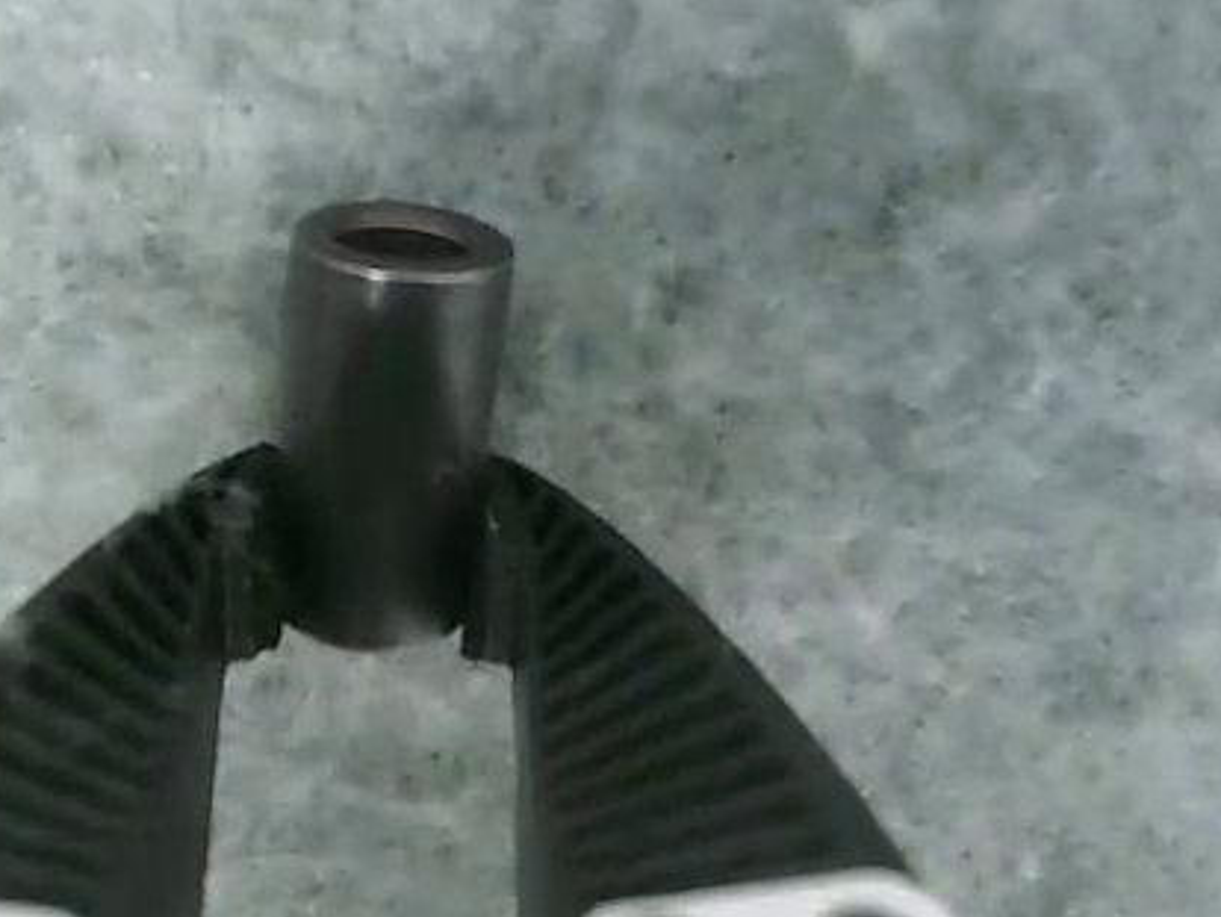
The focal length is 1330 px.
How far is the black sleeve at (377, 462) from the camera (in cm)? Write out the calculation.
Physical size: about 3.9 cm
Edges: (358, 648), (406, 202)
Size in the image = sqrt((406 - 358)^2 + (648 - 202)^2) = 449 px
Depth = focal length * physical size / size in the image = 1330 * 3.9 / 449 = 11.6 cm
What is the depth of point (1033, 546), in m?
0.131
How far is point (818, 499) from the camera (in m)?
0.129
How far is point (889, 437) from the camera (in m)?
0.128
